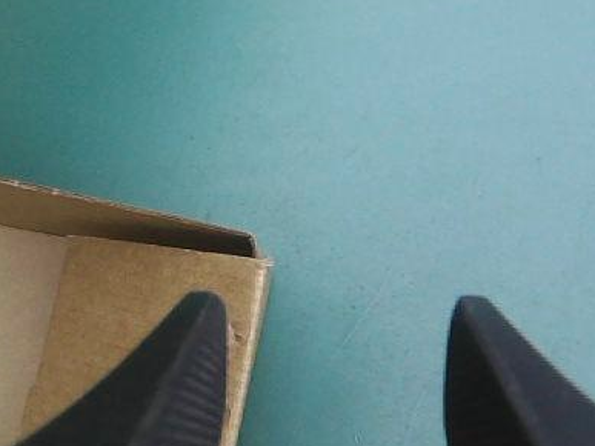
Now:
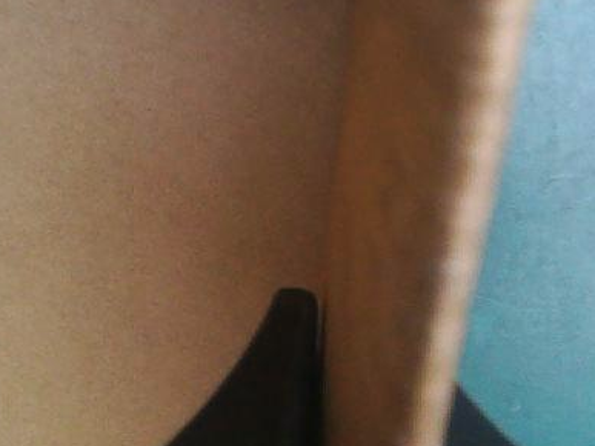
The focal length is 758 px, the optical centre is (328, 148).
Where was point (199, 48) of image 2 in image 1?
[10, 384]
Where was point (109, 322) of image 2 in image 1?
out of view
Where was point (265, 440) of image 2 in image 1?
on the gripper
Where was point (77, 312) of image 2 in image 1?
out of view
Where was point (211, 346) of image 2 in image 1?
out of view
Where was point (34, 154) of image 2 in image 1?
out of view
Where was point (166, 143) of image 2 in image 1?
out of view
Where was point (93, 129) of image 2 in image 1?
out of view
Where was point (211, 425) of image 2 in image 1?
on the gripper
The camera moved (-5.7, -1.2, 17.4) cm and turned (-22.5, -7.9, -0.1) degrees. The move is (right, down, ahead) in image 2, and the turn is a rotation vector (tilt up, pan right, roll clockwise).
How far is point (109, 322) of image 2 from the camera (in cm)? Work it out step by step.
Same point in image 1: out of view, so can't triangulate
Estimated depth ≈ 19.3 cm
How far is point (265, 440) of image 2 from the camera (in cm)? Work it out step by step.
Same point in image 1: it moves with the camera, so can't triangulate
Estimated depth ≈ 7.8 cm
